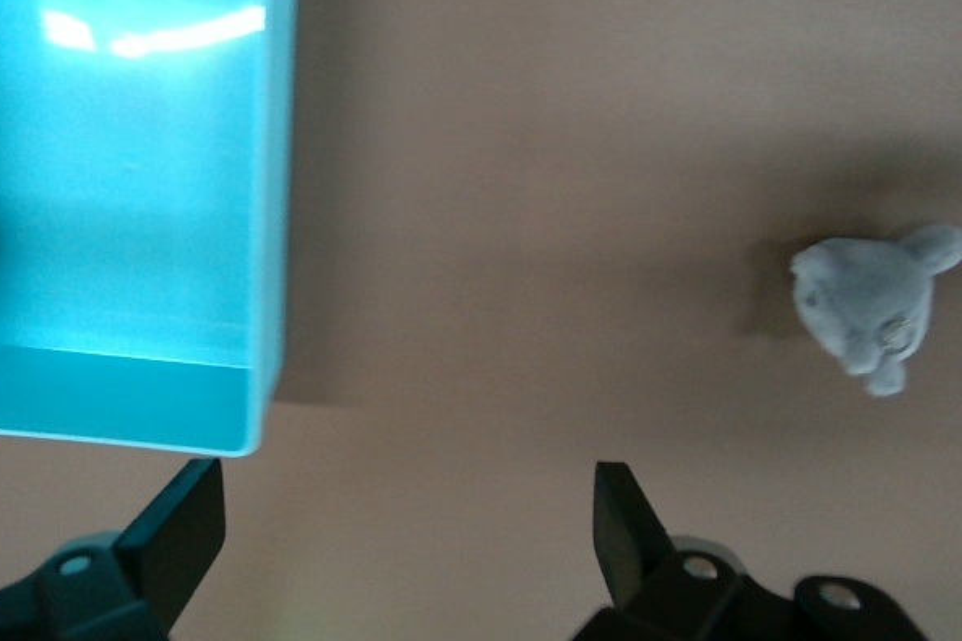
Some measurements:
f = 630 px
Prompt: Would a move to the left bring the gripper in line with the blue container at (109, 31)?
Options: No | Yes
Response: Yes

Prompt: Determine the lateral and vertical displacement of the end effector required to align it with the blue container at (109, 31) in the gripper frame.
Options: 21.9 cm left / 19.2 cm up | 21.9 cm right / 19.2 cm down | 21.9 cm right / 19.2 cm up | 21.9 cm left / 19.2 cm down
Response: 21.9 cm left / 19.2 cm up

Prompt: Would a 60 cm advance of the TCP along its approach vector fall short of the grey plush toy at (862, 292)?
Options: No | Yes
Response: No

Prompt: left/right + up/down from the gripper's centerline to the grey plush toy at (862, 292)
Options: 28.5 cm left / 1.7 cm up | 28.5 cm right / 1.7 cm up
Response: 28.5 cm right / 1.7 cm up

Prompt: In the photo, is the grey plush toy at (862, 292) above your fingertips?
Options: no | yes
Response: yes

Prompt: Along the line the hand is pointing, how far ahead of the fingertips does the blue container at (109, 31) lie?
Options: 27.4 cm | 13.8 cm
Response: 27.4 cm

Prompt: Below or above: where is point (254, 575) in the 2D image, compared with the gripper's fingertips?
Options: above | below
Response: below

